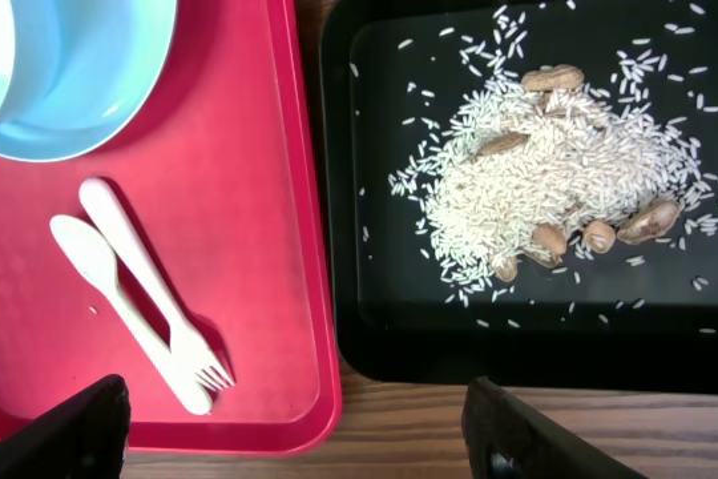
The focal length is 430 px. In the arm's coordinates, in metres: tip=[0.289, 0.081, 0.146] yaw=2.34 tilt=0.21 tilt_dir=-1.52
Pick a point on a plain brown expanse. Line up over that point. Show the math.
Plain brown expanse: at (395, 439)
Spot straight below the gripper: (335, 239)
Gap right in the picture: about 0.040 m
Gap up in the picture: about -0.146 m
Picture right, in the arm's axes = (cos(yaw), sin(yaw)) = (cos(2.34), sin(2.34)) = (-0.696, 0.718)
Picture up, in the arm's axes = (-sin(yaw), cos(yaw)) = (-0.718, -0.696)
Move = gap right * picture right + gap up * picture up = 0.040 * (-0.696, 0.718) + (-0.146) * (-0.718, -0.696) = (0.077, 0.130) m
Goal = tip + move = (0.289, 0.081) + (0.077, 0.130) = (0.366, 0.211) m
Distance to move = sqrt(0.077^2 + 0.130^2) = 0.151 m
Lined up already (within 0.02 m)? 0.151 >= 0.02, so no
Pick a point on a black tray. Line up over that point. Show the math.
Black tray: at (412, 339)
Spot straight below the gripper: (335, 239)
Gap right in the picture: about 0.044 m
Gap up in the picture: about -0.067 m
Picture right, in the arm's axes = (cos(yaw), sin(yaw)) = (cos(2.34), sin(2.34)) = (-0.696, 0.718)
Picture up, in the arm's axes = (-sin(yaw), cos(yaw)) = (-0.718, -0.696)
Move = gap right * picture right + gap up * picture up = 0.044 * (-0.696, 0.718) + (-0.067) * (-0.718, -0.696) = (0.017, 0.078) m
Goal = tip + move = (0.289, 0.081) + (0.017, 0.078) = (0.306, 0.159) m
Distance to move = sqrt(0.017^2 + 0.078^2) = 0.080 m
Lined up already (within 0.02 m)? 0.080 >= 0.02, so no
